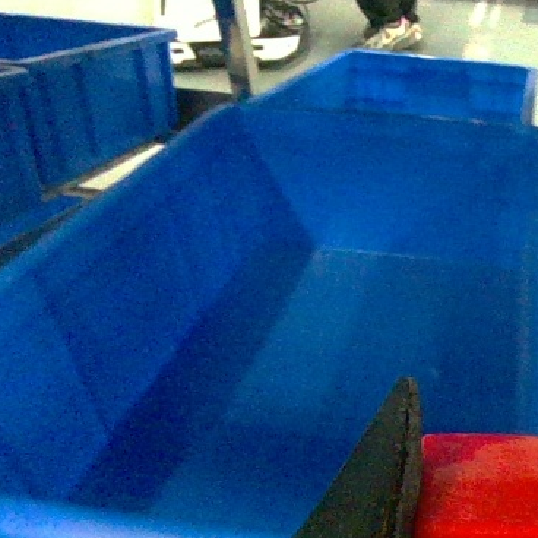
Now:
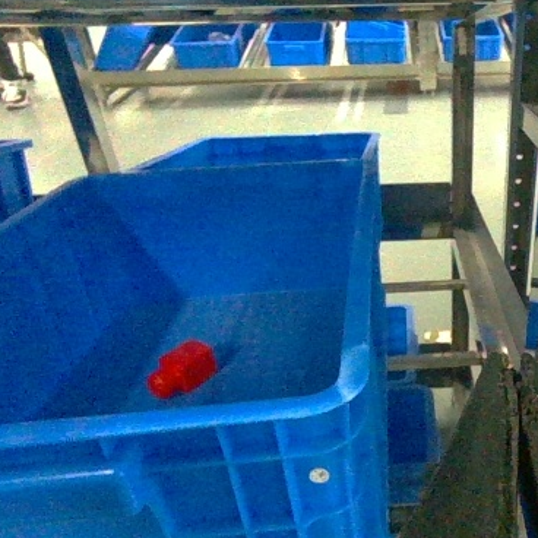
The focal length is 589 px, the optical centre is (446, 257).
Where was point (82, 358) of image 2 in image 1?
[210, 303]
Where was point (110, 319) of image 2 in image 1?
[239, 259]
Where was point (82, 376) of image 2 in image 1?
[209, 326]
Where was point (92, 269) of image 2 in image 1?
[227, 208]
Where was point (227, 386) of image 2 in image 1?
[355, 371]
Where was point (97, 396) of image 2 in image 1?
[222, 355]
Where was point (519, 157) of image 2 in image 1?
out of view
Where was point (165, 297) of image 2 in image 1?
[296, 241]
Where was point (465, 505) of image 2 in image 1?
on the gripper
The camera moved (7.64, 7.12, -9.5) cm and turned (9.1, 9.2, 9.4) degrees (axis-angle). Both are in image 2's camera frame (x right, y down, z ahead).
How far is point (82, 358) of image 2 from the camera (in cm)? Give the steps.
Match in image 1: (210, 303)
Lens distortion: small
Without the rotation = (210, 303) rotated by (-9.1, -9.2, -9.4) degrees = (102, 458)
Disparity in y = 458 - 358 = 100 px
Pixels from centre = 458 - 257 = 201 px
Depth = (focal length * move down - pixels from centre * move ahead) / disparity = (589 * 7.12 - 201 * (-9.5)) / 100 = (4193.68 - (-1909.5)) / 100 = 6103.18 / 100 = 61.0 cm
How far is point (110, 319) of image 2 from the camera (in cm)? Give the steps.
Match in image 1: (239, 259)
Lens distortion: small
Without the rotation = (239, 259) rotated by (-9.1, -9.2, -9.4) degrees = (132, 402)
Disparity in y = 402 - 319 = 83 px
Pixels from centre = 402 - 257 = 145 px
Depth = (focal length * move down - pixels from centre * move ahead) / disparity = (589 * 7.12 - 145 * (-9.5)) / 83 = (4193.68 - (-1377.5)) / 83 = 5571.18 / 83 = 67.1 cm
